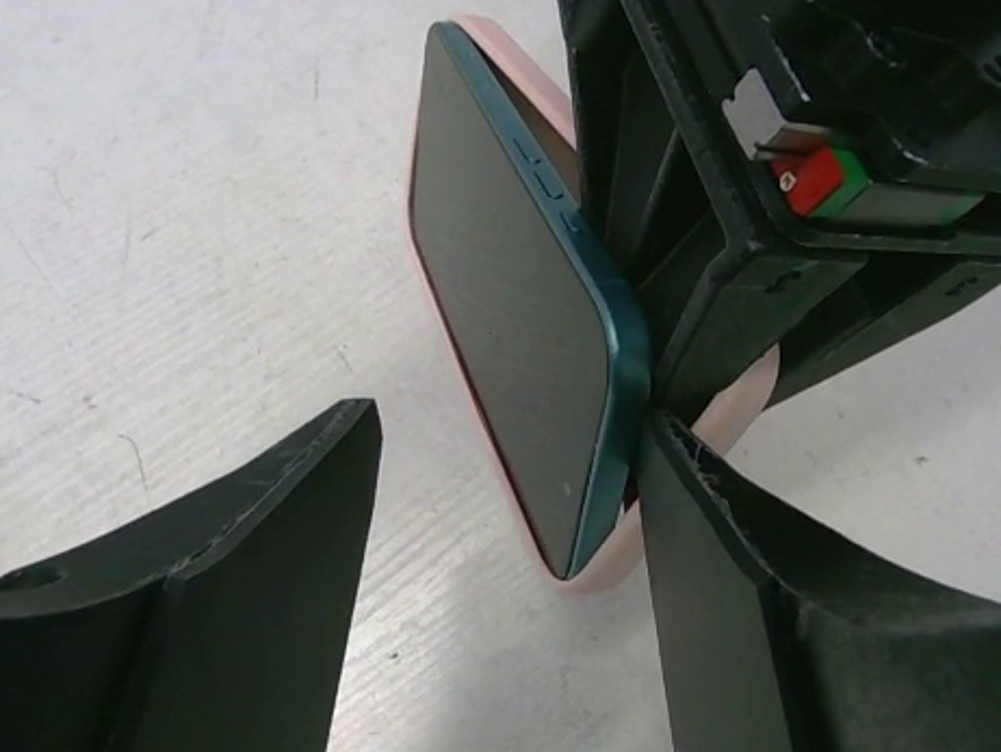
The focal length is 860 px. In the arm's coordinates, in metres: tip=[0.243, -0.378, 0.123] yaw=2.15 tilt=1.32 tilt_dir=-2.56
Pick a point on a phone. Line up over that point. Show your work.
Phone: at (518, 321)
Spot straight below the gripper: (510, 490)
Offset right in the picture ≈ 0.001 m
Offset up in the picture ≈ 0.029 m
Picture right, in the arm's axes = (cos(yaw), sin(yaw)) = (cos(2.15), sin(2.15)) = (-0.547, 0.837)
Picture up, in the arm's axes = (-sin(yaw), cos(yaw)) = (-0.837, -0.547)
Move = offset right * picture right + offset up * picture up = 0.001 * (-0.547, 0.837) + 0.029 * (-0.837, -0.547) = (-0.025, -0.015) m
New position = tip + move = (0.243, -0.378) + (-0.025, -0.015) = (0.218, -0.393) m
Distance to move = sqrt((-0.025)^2 + (-0.015)^2) = 0.029 m
Already lined up (within 0.02 m)? 0.029 >= 0.02, so no
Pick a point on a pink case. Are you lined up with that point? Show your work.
Pink case: at (733, 417)
Spot straight below the gripper: (510, 490)
Offset right in the picture ≈ 0.039 m
Offset up in the picture ≈ 0.002 m
Picture right, in the arm's axes = (cos(yaw), sin(yaw)) = (cos(2.15), sin(2.15)) = (-0.547, 0.837)
Picture up, in the arm's axes = (-sin(yaw), cos(yaw)) = (-0.837, -0.547)
Move = offset right * picture right + offset up * picture up = 0.039 * (-0.547, 0.837) + 0.002 * (-0.837, -0.547) = (-0.023, 0.032) m
New position = tip + move = (0.243, -0.378) + (-0.023, 0.032) = (0.220, -0.346) m
Distance to move = sqrt((-0.023)^2 + 0.032^2) = 0.039 m
Lined up (within 0.02 m)? 0.039 >= 0.02, so no
